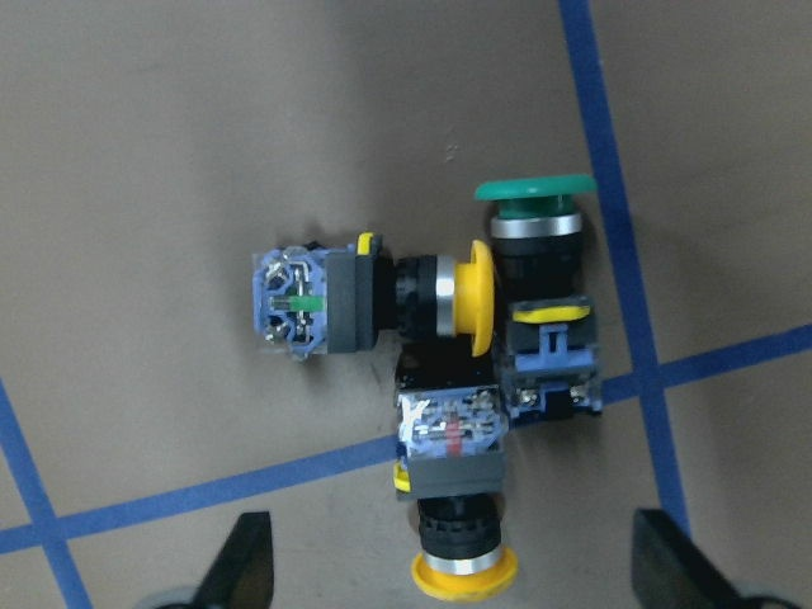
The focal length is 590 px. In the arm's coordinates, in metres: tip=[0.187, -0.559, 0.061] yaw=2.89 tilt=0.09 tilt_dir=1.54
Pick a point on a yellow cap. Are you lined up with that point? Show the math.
Yellow cap: at (458, 589)
Going straight down, the gripper lands at: (444, 457)
Error right in the picture ~ 0.005 m
Error up in the picture ~ -0.047 m
Picture right, in the arm's axes = (cos(yaw), sin(yaw)) = (cos(2.89), sin(2.89)) = (-0.969, 0.249)
Picture up, in the arm's axes = (-sin(yaw), cos(yaw)) = (-0.249, -0.969)
Move = error right * picture right + error up * picture up = 0.005 * (-0.969, 0.249) + (-0.047) * (-0.249, -0.969) = (0.007, 0.047) m
Goal = tip + move = (0.187, -0.559) + (0.007, 0.047) = (0.194, -0.512) m
Distance to move = sqrt(0.007**2 + 0.047**2) = 0.048 m
Lined up (within 0.02 m)? 0.048 >= 0.02, so no
